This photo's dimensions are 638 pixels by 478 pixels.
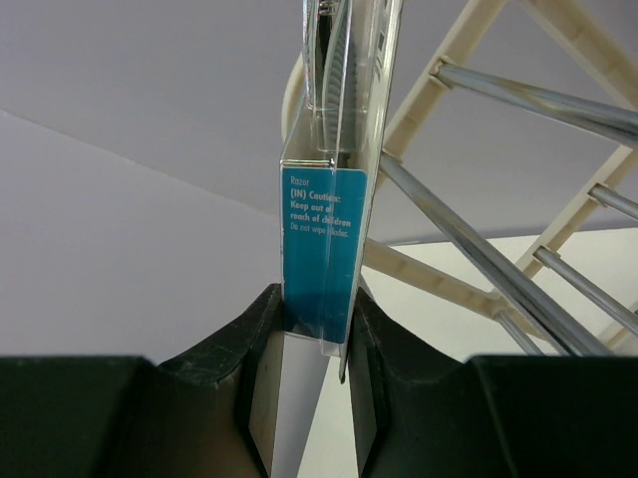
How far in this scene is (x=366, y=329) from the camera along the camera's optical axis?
9.6 centimetres

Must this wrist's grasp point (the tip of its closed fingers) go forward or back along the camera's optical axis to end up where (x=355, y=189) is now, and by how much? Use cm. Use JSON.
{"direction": "back", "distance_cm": 5.0}

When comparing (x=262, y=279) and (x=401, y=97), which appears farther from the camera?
(x=262, y=279)

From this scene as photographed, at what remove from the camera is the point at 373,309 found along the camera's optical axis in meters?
0.113

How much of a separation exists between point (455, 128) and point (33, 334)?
0.691 m

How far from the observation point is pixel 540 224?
511mm

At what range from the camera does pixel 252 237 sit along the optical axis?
81.0 centimetres

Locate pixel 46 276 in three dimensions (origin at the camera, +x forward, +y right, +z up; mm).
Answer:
(638, -445, -64)

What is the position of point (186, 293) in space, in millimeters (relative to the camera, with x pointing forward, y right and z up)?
(741, -246, -105)

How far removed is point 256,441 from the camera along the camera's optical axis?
0.267 ft

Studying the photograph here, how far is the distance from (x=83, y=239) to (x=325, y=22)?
707 millimetres

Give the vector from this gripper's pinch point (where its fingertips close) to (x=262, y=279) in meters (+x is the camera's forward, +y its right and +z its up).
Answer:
(0.665, -0.109, -0.068)

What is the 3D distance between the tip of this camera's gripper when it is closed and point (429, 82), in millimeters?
138

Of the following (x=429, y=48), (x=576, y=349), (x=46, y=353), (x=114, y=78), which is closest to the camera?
(x=576, y=349)

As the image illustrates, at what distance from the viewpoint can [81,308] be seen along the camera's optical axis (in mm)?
658

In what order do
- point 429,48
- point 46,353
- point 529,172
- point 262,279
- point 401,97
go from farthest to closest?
point 262,279
point 46,353
point 529,172
point 401,97
point 429,48

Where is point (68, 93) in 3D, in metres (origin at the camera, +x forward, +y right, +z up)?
(0.564, -0.361, 0.210)

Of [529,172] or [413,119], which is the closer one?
[413,119]

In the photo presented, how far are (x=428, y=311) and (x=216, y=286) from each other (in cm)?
39.9

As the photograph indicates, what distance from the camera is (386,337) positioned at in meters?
0.090

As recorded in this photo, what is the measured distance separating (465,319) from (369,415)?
54.5 cm

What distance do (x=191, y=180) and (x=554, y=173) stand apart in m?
0.597

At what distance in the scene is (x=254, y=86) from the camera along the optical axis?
0.412 metres

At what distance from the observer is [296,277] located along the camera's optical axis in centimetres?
11.4

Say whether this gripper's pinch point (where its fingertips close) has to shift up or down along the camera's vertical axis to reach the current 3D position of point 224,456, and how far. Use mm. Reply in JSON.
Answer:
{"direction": "down", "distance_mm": 18}

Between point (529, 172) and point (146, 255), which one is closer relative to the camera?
point (529, 172)

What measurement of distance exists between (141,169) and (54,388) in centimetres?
76.4
